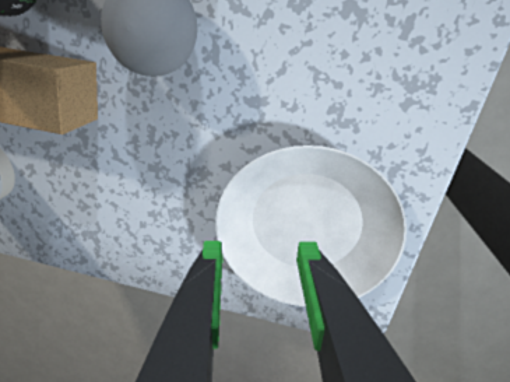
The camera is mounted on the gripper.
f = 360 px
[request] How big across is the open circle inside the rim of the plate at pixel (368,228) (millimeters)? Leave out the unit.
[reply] 132
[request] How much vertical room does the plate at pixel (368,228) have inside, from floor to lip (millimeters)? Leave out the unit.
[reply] 16
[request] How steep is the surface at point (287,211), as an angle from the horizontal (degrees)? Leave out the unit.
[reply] 0
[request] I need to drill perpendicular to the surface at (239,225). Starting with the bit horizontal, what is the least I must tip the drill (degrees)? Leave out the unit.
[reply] 60
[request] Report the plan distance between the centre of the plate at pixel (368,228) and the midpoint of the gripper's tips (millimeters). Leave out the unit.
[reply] 57
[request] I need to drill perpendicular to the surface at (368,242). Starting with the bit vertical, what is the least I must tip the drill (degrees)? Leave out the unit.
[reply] 29
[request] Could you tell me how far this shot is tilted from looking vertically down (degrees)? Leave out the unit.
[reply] 26
